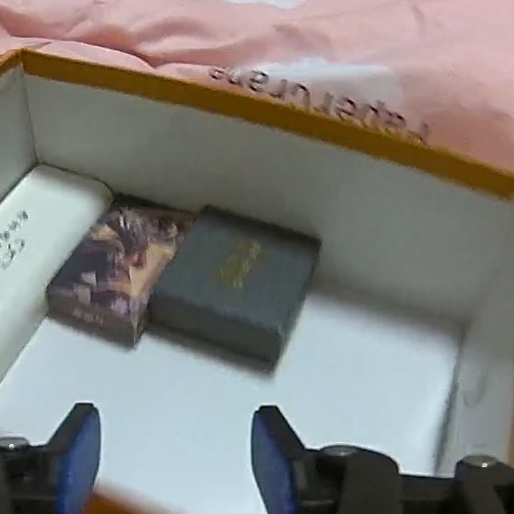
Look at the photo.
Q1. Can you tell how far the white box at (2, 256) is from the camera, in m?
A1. 0.354

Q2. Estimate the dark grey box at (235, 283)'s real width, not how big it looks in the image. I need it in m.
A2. 0.075

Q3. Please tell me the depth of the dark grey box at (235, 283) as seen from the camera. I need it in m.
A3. 0.339

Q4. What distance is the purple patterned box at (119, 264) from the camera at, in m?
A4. 0.360

